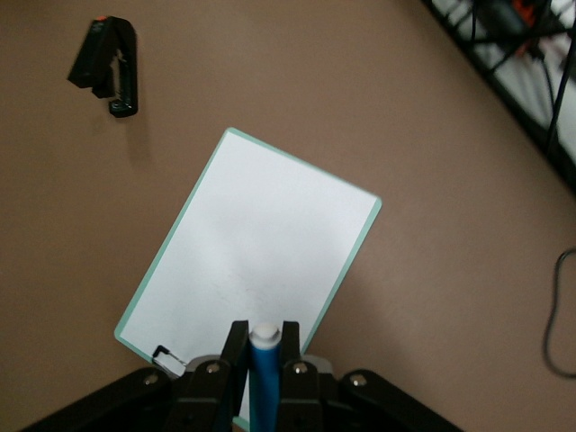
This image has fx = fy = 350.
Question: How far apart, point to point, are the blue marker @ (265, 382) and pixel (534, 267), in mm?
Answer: ~351 mm

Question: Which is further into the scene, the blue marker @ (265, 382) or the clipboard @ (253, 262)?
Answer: The clipboard, by depth.

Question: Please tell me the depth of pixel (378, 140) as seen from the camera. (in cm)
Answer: About 42.2 cm from the camera.

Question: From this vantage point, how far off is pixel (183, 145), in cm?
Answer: 46.8 cm, roughly.

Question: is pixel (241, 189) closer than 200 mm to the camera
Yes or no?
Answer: No.

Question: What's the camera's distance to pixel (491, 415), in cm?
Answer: About 35.7 cm from the camera.

